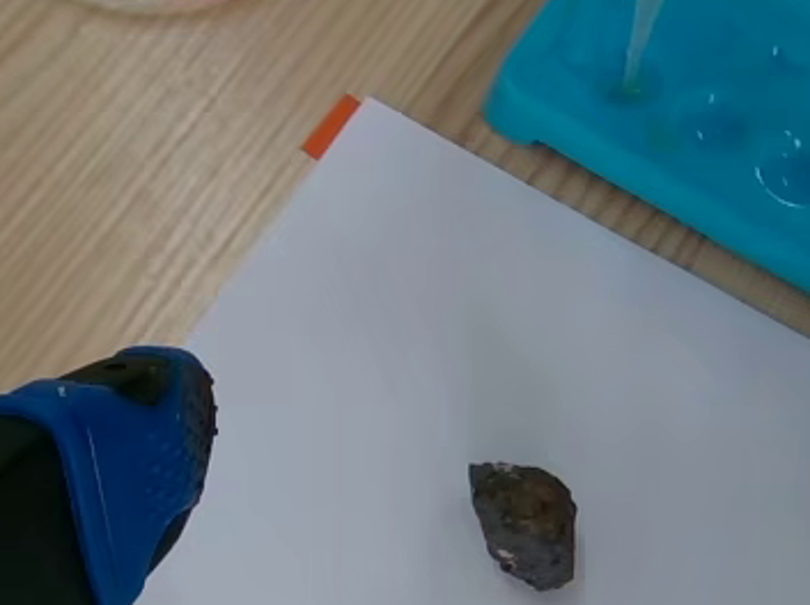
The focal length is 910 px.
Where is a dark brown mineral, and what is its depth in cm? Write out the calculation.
Pixel: (522, 505)
Opposite edges: (522, 466), (522, 578)
Apparent size = 578 - 466 = 112 px
Physical size ~ 2.2 cm
Depth = focal length * physical size / apparent size = 910 * 2.2 / 112 = 17.9 cm
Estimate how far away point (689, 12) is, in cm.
21.0
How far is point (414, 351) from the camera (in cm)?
20.2
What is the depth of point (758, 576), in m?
0.189
